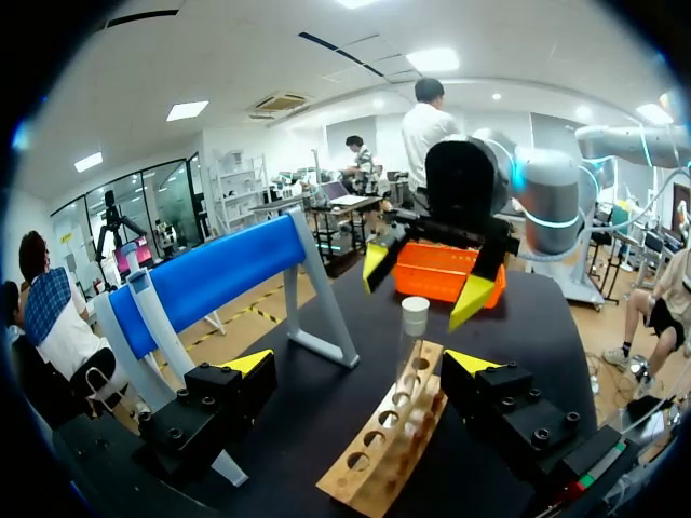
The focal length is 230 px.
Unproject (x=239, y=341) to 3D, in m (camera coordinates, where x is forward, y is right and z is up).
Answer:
(1.551, -0.904, -0.557)

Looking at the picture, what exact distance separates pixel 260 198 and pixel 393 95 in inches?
139.78

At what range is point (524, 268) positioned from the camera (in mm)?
2158

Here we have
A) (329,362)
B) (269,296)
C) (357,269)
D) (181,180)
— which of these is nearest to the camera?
(329,362)

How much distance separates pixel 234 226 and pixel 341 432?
4.609 meters

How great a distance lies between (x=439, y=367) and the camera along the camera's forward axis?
1.174 ft

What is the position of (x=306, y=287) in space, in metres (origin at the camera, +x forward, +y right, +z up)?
(2.303, -0.509, -0.184)

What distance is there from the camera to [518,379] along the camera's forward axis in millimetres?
55

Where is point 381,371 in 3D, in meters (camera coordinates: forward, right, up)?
(0.369, 0.044, -0.177)

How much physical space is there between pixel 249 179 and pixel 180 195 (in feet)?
6.338

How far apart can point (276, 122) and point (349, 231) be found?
11.549 feet

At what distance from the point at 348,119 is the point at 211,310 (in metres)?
6.228

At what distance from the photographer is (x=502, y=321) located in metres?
0.434

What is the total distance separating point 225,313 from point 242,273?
2.086 m

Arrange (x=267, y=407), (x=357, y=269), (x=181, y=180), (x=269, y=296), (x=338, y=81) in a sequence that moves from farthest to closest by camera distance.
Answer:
1. (x=181, y=180)
2. (x=338, y=81)
3. (x=269, y=296)
4. (x=357, y=269)
5. (x=267, y=407)

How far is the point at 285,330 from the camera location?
49.2cm

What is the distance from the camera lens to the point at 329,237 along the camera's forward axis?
2255 millimetres

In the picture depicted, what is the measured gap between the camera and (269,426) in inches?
10.71

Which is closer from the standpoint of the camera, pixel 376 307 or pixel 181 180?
pixel 376 307

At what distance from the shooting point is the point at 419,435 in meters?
0.213

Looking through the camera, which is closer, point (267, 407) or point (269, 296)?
point (267, 407)

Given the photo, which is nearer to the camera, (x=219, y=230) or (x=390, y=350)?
(x=390, y=350)

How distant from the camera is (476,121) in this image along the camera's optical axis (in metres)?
3.665
